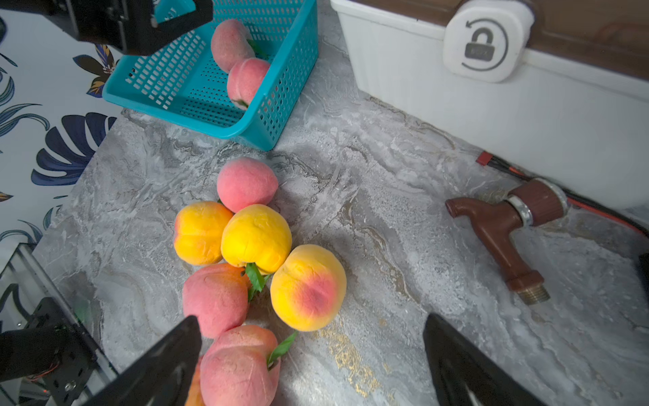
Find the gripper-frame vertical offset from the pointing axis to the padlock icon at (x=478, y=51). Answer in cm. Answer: up by 10.3 cm
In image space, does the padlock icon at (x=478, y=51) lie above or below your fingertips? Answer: above
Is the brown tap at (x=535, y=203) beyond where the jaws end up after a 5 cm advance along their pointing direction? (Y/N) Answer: Y
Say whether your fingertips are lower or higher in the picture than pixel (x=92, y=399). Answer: higher
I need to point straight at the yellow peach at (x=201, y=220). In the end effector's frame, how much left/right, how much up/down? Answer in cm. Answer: left by 14.3 cm / down by 6.2 cm
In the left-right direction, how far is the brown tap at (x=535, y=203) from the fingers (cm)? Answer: right by 19.6 cm
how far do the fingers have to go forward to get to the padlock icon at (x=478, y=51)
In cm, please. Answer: ~12.4 cm
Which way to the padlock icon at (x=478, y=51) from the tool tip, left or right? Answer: right
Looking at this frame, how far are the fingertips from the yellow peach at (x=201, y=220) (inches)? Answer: ~9.3 in
